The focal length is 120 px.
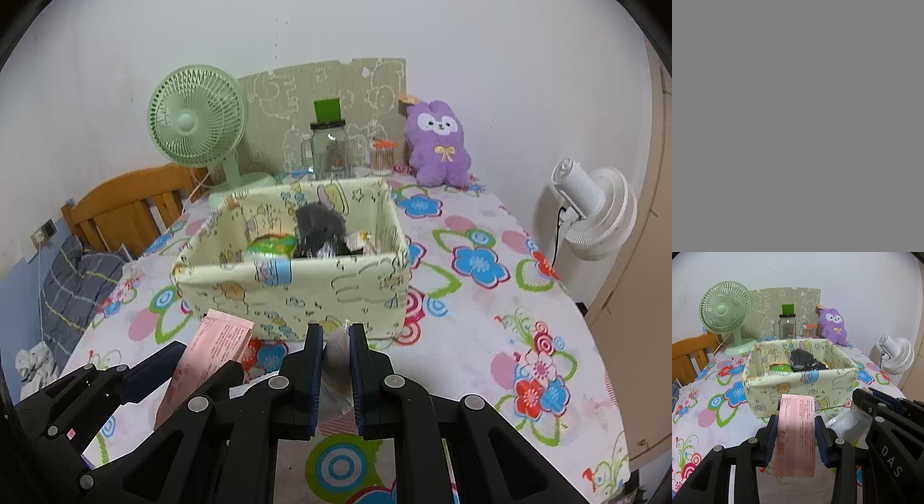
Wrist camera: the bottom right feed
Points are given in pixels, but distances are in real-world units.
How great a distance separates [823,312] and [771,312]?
0.26 meters

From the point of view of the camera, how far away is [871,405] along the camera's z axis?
0.09m

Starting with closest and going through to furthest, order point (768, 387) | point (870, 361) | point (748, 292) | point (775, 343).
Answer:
1. point (768, 387)
2. point (775, 343)
3. point (748, 292)
4. point (870, 361)

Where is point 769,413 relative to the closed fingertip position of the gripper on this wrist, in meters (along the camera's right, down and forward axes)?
(-0.049, 0.020, 0.081)

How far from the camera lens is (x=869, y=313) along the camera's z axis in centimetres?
60.0

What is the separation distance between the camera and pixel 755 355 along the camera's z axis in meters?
0.25

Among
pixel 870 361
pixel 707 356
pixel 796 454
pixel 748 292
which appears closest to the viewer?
pixel 796 454

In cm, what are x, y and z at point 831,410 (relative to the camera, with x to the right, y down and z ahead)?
(7.0, 6.7, 23.7)

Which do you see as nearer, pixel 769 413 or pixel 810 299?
pixel 769 413

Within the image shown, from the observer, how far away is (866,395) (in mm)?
105

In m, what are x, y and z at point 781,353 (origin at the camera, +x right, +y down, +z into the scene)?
(-0.042, -0.063, 0.298)

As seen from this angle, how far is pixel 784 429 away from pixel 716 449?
0.223 feet

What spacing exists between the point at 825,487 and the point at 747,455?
14.6 cm

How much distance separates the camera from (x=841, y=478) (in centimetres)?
4.1

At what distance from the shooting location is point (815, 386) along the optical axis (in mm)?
188

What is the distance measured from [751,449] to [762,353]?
0.845ft

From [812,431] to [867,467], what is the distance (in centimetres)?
6.7

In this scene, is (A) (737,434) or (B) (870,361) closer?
(A) (737,434)

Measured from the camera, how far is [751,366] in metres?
0.21

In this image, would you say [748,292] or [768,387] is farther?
[748,292]

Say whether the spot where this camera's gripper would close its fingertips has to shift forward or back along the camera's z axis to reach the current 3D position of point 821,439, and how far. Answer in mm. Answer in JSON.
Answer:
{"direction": "back", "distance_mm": 43}

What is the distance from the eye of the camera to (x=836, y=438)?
7.9 cm

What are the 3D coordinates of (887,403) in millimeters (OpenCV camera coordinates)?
(78, 21, 81)

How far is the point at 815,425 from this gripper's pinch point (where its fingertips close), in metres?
0.03

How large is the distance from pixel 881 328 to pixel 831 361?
2.431ft

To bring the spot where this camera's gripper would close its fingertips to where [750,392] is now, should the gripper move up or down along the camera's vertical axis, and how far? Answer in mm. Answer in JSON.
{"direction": "up", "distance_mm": 25}

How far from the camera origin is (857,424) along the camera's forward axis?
11.1cm
